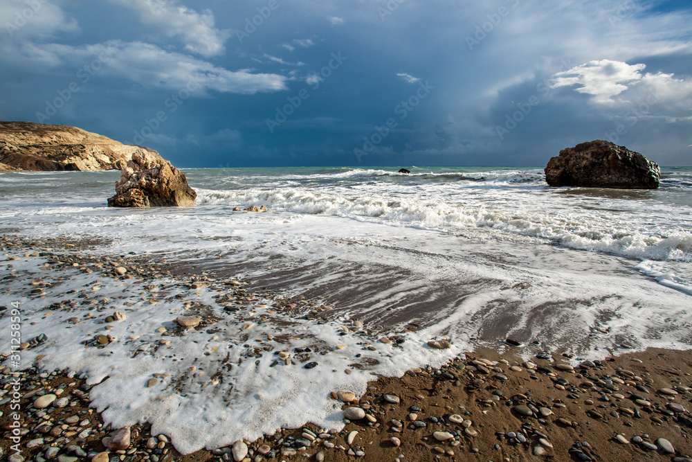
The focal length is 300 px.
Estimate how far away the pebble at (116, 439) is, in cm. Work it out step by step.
Endpoints: (101, 441), (130, 441)
Real size ≈ 14.2 cm
Apparent size = 130 - 101 = 29 px
Distance = focal length × real size / apparent size = 300 × 14.2 / 29 = 146.9 cm
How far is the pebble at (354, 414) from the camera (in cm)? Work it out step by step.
Endpoints: (343, 413), (365, 413)
Real size ≈ 12.3 cm
Apparent size = 365 - 343 = 22 px
Distance = focal length × real size / apparent size = 300 × 12.3 / 22 = 167.7 cm
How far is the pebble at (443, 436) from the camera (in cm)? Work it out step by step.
Endpoints: (432, 436), (453, 436)
Real size ≈ 11.0 cm
Apparent size = 453 - 432 = 21 px
Distance = focal length × real size / apparent size = 300 × 11.0 / 21 = 157.1 cm
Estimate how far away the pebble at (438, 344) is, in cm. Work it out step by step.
Endpoints: (428, 345), (450, 343)
Real size ≈ 17.9 cm
Apparent size = √((450 - 428)² + (345 - 343)²) = 22 px
Distance = focal length × real size / apparent size = 300 × 17.9 / 22 = 244.1 cm
